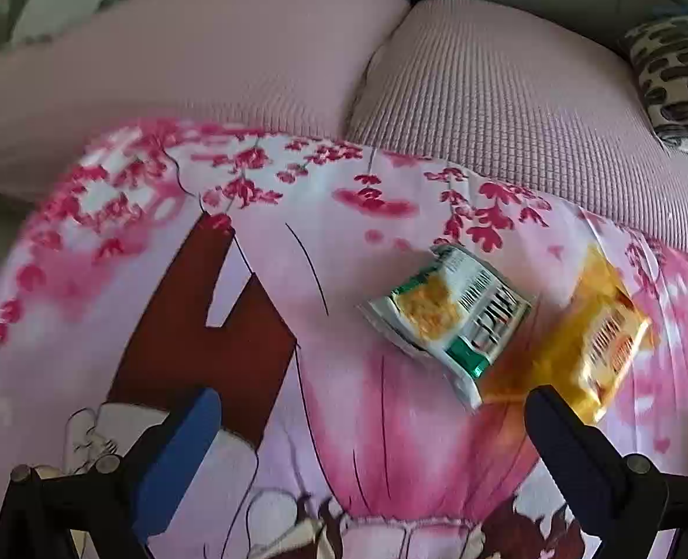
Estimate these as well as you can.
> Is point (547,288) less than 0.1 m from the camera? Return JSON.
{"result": false}
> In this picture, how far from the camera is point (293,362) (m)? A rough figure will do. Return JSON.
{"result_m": 0.16}
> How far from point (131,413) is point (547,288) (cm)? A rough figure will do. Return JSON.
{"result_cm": 23}
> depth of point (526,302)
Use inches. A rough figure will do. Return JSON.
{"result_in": 6}
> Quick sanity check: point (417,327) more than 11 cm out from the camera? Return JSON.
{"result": true}
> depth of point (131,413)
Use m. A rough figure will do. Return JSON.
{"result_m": 0.14}
